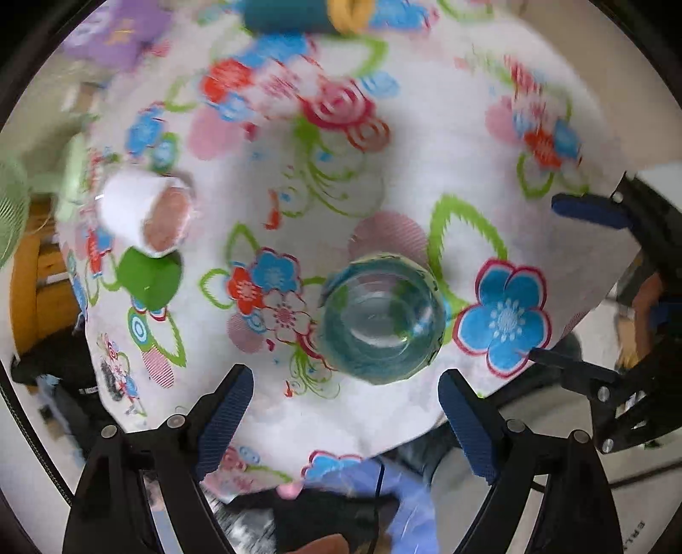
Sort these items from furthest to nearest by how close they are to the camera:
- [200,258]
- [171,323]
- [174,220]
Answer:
[171,323] > [200,258] > [174,220]

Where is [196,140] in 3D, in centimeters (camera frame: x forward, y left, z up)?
(21.9, 16.3, 17.3)

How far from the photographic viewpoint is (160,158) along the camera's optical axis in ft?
0.76

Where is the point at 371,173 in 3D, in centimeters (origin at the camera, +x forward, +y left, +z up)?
(19.8, -2.3, 10.1)

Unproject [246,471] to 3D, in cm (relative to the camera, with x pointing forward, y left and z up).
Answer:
(31.2, 14.6, -26.2)

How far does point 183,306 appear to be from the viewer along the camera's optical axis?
26.5 centimetres

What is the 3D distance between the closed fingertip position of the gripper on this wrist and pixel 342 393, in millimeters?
131

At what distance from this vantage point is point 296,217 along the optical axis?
0.715ft

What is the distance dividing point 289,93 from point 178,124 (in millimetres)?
151

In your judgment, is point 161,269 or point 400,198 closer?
point 400,198

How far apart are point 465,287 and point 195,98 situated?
0.36 meters

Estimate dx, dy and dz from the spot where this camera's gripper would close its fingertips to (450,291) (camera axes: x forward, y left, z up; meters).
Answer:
(0.076, -0.090, 0.040)

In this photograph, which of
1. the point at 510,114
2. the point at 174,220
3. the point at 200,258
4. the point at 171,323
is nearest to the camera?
the point at 510,114

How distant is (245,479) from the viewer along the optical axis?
1.044 feet

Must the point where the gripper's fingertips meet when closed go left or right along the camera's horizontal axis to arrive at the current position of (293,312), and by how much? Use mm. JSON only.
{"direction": "left", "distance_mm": 46}

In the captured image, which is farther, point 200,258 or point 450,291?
point 200,258

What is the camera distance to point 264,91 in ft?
0.64

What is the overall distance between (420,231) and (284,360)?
175 millimetres

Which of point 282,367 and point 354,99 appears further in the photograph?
point 282,367

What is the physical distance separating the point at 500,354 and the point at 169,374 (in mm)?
404

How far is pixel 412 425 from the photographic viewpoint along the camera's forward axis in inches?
9.48

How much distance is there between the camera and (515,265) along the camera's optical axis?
0.623 feet

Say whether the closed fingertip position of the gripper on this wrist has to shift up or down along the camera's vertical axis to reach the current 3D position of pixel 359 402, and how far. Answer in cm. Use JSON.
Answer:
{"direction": "down", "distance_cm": 6.9}

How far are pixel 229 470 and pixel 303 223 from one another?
15.11 inches

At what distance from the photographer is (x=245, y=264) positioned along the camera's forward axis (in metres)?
0.24

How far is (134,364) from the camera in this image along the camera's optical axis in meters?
0.32

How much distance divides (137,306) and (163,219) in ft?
0.57
